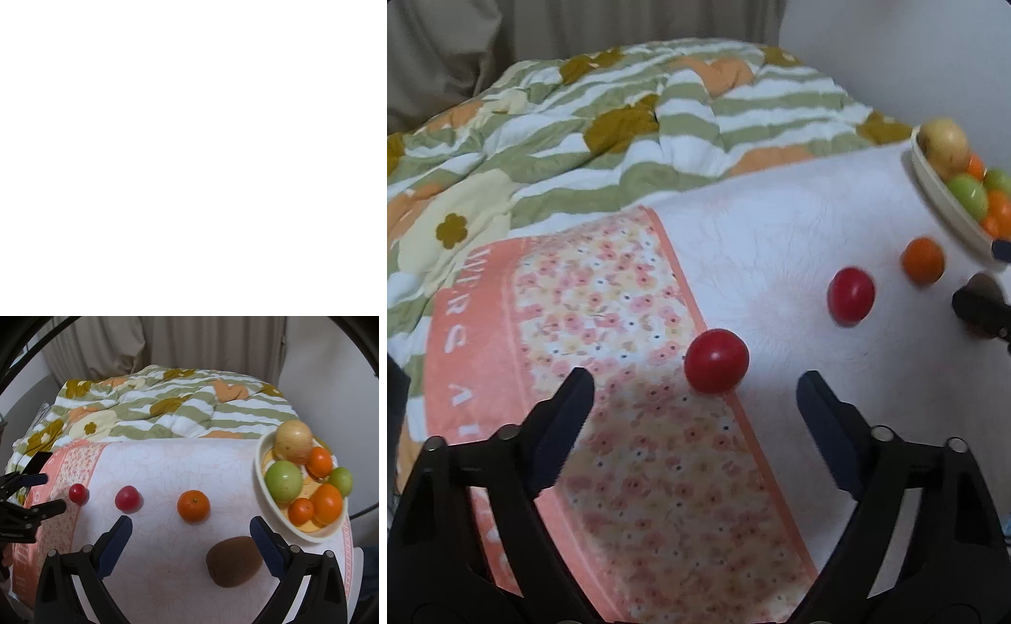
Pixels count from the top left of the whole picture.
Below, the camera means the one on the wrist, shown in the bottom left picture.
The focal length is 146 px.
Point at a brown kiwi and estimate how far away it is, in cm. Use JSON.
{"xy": [234, 559], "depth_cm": 11.3}
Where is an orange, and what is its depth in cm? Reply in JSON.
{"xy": [193, 505], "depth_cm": 15.1}
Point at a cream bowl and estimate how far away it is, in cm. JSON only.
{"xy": [307, 490], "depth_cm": 18.0}
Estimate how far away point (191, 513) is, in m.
0.151
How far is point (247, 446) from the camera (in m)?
0.238
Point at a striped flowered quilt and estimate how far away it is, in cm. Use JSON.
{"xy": [171, 406], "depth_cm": 56.6}
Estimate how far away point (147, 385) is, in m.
0.758
